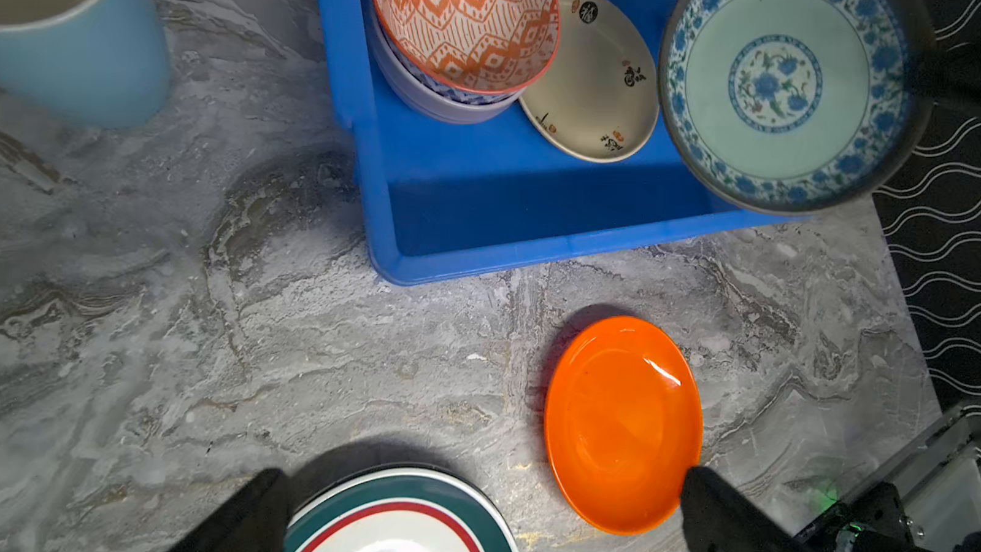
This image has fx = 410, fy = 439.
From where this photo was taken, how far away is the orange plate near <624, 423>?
339 millimetres
